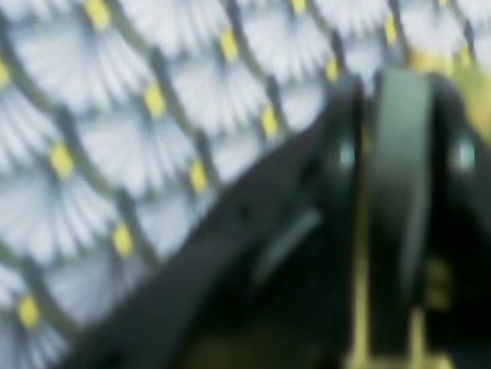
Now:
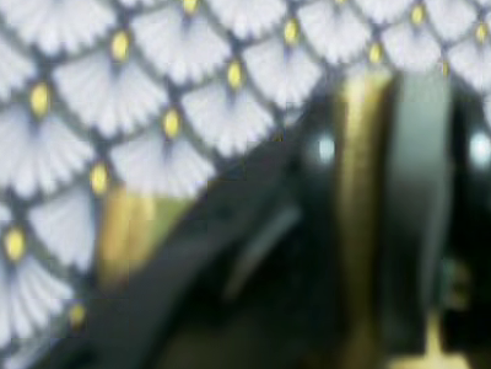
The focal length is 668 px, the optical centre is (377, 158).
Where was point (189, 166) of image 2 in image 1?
[459, 33]
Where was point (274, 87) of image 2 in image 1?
out of view
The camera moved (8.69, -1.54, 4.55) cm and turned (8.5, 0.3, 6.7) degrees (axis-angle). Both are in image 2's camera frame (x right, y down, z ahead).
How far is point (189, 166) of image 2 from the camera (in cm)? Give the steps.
In image 1: (459, 33)
Lens distortion: small
Corrected for the turn = (459, 33) rotated by (-8.5, -0.3, -6.7) degrees = (445, 125)
Shift in x = 445 - 189 = 256 px
Pixels from centre = 445 - 377 = 68 px
Depth = (focal length * move right - pixels from centre * move ahead) / shift = (668 * 8.69 - 68 * 4.55) / 256 = (5804.92 - 309.4) / 256 = 5495.52 / 256 = 21.5 cm
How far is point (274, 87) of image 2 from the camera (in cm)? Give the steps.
In image 1: out of view, so can't triangulate
Depth ≈ 23.5 cm
